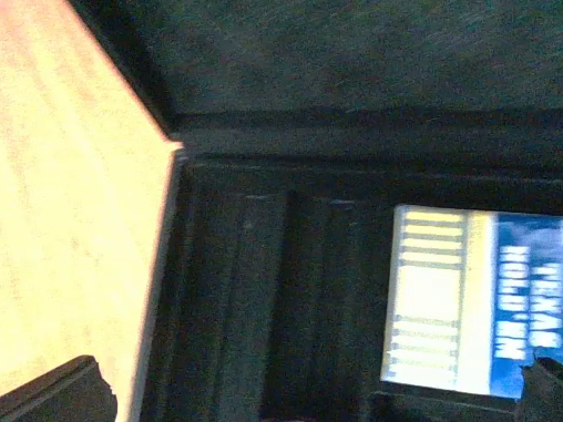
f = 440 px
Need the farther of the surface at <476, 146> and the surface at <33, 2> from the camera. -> The surface at <33, 2>
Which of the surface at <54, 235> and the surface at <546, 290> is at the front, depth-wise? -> The surface at <546, 290>
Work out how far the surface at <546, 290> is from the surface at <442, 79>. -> ~81 millimeters
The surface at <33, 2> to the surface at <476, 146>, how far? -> ~306 millimeters
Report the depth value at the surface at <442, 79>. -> ~148 millimeters
